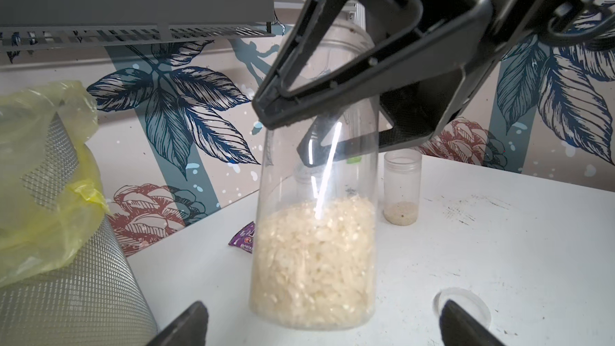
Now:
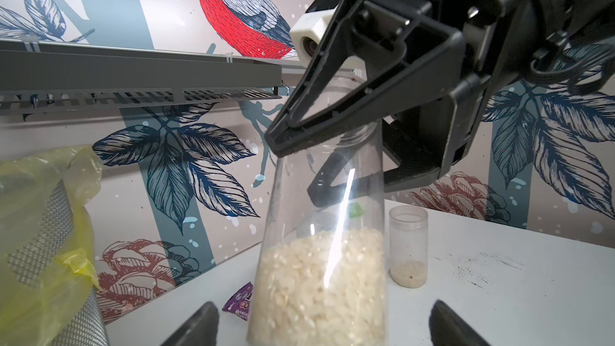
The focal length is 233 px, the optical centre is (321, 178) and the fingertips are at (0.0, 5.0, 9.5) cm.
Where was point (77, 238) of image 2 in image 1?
[83, 170]
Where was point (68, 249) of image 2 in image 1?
[76, 179]
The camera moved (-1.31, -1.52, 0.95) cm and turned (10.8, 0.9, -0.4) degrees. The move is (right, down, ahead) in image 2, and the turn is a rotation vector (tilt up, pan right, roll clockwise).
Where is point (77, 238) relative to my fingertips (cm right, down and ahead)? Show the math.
Match in image 1: (83, 170)
Lens distortion: small, but non-square pixels can throw off triangulation
Estimated depth ≈ 18.9 cm
Right of the camera ≈ -20.0 cm
Down from the camera ≈ 4.6 cm
From the fingertips = (right, down, depth) − fingertips = (-20.0, 4.6, 18.9) − (0.0, 5.0, 9.5) = (-20.0, -0.4, 9.4) cm
Between the fingers? no
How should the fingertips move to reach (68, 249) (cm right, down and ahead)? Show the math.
Match in image 1: (76, 179)
Lens distortion: small, but non-square pixels can throw off triangulation
Estimated depth ≈ 17.7 cm
Right of the camera ≈ -19.3 cm
Down from the camera ≈ 5.1 cm
From the fingertips = (right, down, depth) − fingertips = (-19.3, 5.1, 17.7) − (0.0, 5.0, 9.5) = (-19.3, 0.1, 8.2) cm
Between the fingers? no
